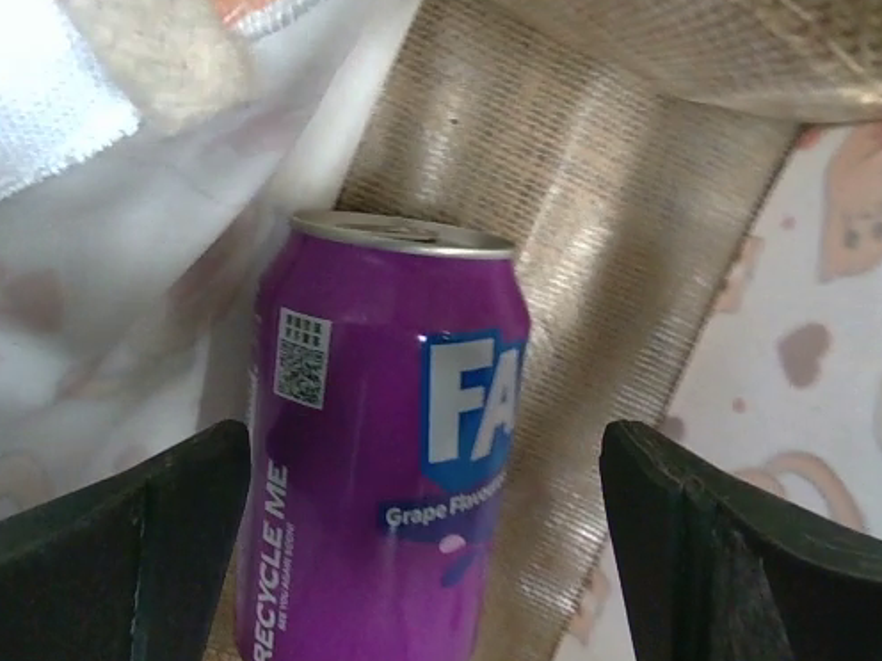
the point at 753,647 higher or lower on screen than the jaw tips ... lower
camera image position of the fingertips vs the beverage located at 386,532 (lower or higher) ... higher
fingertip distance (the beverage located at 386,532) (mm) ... 24
